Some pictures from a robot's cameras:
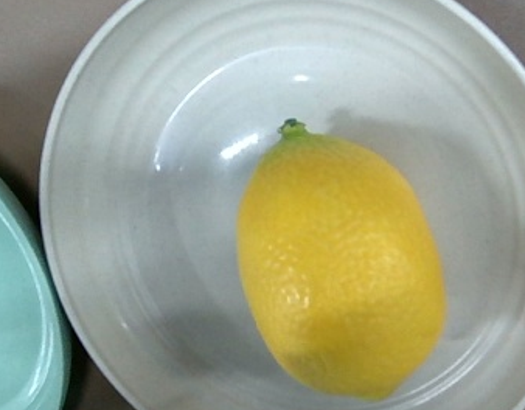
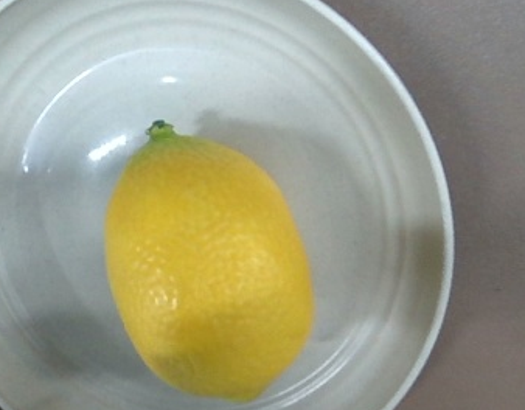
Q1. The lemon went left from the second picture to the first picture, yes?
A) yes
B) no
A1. B

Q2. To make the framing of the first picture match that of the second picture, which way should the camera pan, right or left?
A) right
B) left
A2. A

